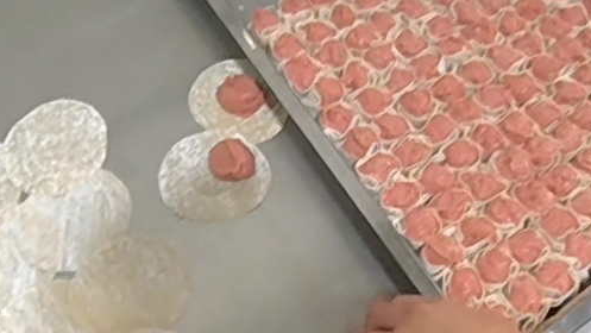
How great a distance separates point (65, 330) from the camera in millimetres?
517

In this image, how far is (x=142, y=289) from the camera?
52.8cm

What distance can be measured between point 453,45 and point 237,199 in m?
0.23

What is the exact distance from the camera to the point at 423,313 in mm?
419

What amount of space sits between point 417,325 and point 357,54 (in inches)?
10.06

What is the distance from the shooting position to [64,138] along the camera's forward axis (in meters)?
0.59

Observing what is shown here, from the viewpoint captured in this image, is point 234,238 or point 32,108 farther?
point 32,108

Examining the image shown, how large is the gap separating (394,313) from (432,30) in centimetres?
26.8

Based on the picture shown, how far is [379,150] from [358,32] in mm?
115

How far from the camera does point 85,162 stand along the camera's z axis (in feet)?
1.90

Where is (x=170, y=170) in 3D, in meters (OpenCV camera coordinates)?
(-0.101, 0.003, 0.574)

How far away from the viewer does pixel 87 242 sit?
545 millimetres

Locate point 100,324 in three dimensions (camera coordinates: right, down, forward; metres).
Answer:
(-0.142, 0.115, 0.518)

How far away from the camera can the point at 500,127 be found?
55.0 centimetres

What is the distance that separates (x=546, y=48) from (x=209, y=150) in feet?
0.98

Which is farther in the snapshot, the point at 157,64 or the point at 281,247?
the point at 157,64

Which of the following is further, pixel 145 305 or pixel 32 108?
pixel 32 108

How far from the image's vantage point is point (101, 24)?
0.64 m

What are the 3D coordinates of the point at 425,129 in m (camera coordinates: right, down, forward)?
(0.105, -0.030, 0.556)

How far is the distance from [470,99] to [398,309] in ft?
0.69

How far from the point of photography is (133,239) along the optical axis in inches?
21.56
